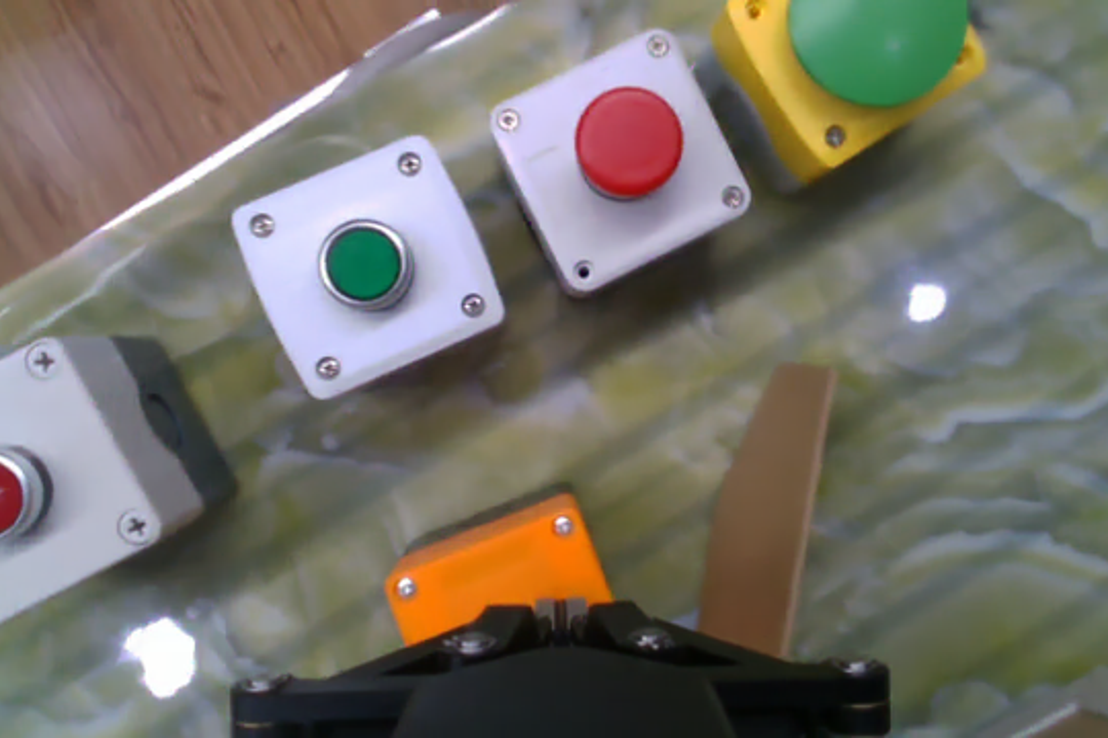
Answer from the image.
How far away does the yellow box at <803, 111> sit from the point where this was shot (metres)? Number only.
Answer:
0.324
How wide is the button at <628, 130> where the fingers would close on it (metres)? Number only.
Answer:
0.033
